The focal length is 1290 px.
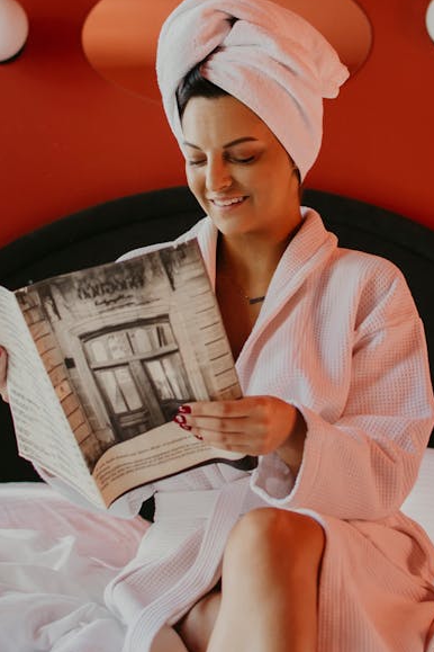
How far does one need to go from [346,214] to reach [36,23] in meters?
0.85

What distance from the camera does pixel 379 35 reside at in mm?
3049

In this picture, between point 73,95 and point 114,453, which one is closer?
point 114,453

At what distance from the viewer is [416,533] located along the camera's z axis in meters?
1.70

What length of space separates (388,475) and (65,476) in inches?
15.6

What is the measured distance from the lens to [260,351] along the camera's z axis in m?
1.79

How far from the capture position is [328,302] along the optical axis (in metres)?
1.79

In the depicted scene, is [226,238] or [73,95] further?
[73,95]

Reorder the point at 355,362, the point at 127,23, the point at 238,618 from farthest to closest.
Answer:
the point at 127,23
the point at 355,362
the point at 238,618

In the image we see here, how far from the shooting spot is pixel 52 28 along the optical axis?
9.93 feet

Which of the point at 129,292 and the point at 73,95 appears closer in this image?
the point at 129,292

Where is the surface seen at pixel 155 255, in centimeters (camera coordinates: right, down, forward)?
(-7, -8, 147)

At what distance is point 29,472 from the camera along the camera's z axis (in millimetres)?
2952

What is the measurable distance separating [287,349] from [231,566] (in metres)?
0.40

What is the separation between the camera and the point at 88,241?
9.72ft

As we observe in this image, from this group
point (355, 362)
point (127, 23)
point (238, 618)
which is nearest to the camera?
point (238, 618)

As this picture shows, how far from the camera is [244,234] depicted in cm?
189

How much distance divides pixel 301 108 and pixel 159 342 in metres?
0.50

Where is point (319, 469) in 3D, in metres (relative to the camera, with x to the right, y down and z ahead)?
(0.12, 0.17, 1.52)

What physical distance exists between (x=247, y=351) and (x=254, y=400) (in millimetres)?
323

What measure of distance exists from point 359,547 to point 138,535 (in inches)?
38.7

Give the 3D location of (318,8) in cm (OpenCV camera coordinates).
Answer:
(24, -76, 306)

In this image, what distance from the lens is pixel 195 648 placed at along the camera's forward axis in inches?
59.9
